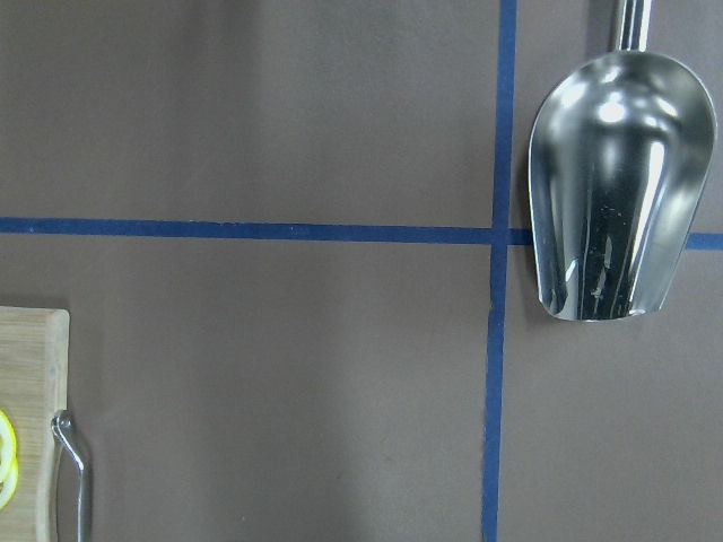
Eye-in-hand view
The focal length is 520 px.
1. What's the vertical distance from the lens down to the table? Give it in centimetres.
approximately 31.7 centimetres
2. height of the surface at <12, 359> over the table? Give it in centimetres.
approximately 1.7 centimetres
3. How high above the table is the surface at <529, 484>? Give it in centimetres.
approximately 0.0 centimetres
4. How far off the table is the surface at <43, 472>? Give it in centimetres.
approximately 1.5 centimetres
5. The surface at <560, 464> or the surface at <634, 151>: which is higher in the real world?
the surface at <634, 151>
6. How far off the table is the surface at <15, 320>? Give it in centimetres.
approximately 1.6 centimetres
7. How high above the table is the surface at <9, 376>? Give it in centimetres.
approximately 1.7 centimetres
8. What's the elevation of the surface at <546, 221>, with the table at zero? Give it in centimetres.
approximately 2.1 centimetres
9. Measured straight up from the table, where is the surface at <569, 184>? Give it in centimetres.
approximately 2.6 centimetres
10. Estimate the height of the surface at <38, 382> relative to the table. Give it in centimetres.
approximately 1.7 centimetres
